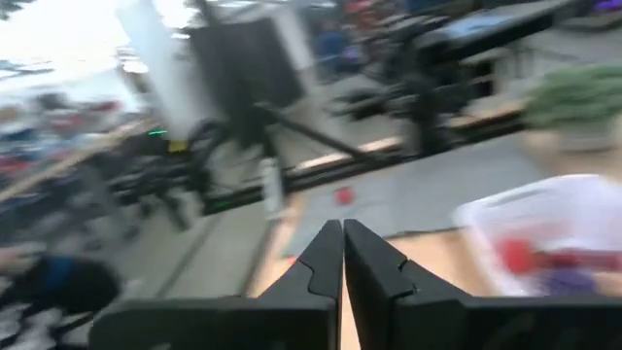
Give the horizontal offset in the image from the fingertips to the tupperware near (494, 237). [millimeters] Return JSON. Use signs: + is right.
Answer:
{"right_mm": 215}
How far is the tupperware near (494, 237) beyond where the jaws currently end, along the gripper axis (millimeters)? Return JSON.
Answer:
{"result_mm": 242}
